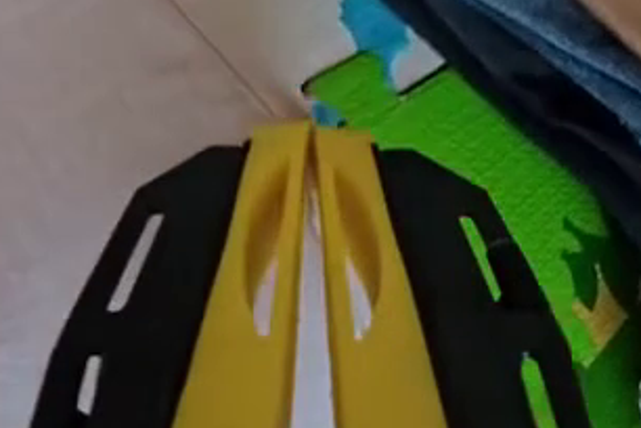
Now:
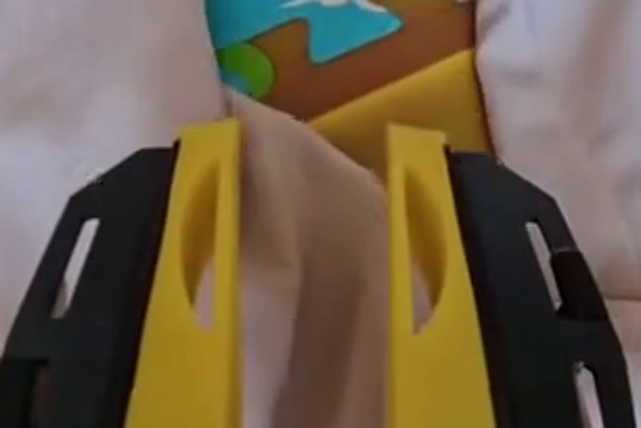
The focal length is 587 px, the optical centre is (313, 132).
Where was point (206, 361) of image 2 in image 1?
moved
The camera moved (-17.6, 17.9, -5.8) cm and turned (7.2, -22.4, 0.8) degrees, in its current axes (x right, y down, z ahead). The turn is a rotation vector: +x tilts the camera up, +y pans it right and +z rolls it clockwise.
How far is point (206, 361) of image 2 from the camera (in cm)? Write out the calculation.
Same point in image 1: it moved, so can't triangulate
Depth ≈ 7.1 cm
